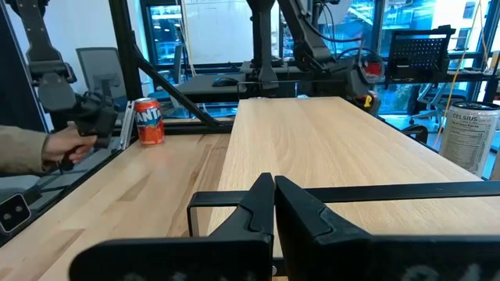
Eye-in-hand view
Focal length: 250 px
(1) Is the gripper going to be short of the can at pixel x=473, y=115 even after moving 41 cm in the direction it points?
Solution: No.
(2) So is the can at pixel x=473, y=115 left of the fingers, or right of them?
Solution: Right.
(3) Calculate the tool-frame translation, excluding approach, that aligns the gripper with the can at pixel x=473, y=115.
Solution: 28.8 cm right, 3.2 cm down.
